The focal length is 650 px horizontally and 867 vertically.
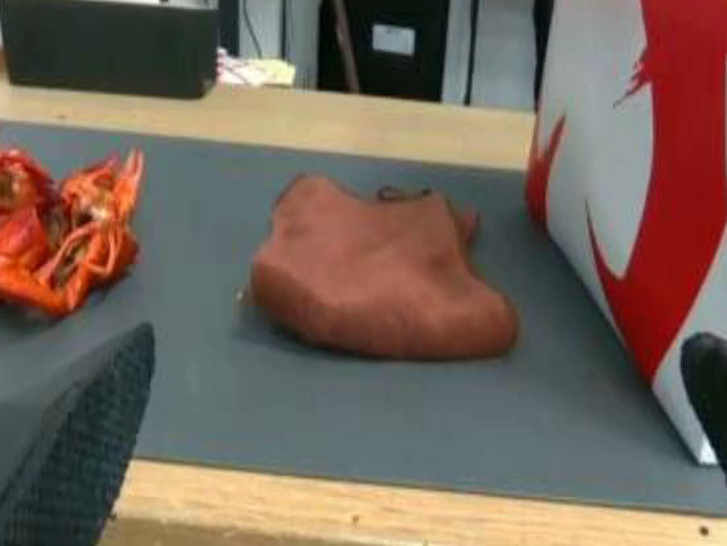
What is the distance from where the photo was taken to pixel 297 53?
230.0 centimetres

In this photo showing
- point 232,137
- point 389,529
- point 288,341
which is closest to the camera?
point 389,529

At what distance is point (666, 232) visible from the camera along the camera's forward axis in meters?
0.31

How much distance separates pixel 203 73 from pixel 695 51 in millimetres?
610

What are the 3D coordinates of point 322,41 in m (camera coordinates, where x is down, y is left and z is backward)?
(-0.713, 0.171, -2.695)

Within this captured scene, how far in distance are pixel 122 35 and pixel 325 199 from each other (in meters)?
0.43

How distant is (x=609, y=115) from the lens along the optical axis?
358 mm

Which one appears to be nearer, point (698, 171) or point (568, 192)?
point (698, 171)

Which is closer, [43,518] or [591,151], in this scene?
[43,518]

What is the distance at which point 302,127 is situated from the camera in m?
0.71

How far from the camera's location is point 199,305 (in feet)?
1.20

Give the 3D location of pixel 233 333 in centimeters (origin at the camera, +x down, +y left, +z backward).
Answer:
(2.4, 7.0, -34.5)

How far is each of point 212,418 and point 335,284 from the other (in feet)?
0.27

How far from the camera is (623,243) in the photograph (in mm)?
345

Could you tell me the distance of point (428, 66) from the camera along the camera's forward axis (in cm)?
275.6

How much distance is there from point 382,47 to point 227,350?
2.52 metres

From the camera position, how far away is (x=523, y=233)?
0.50 meters

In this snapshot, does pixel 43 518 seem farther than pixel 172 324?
No

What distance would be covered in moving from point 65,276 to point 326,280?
0.15 meters

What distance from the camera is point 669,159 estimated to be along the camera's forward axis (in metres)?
0.30

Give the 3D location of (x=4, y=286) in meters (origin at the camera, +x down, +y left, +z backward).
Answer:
(0.005, 0.180, -0.320)

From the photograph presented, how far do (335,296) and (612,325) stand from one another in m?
0.17

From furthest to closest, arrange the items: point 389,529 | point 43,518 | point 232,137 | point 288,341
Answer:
point 232,137
point 288,341
point 389,529
point 43,518
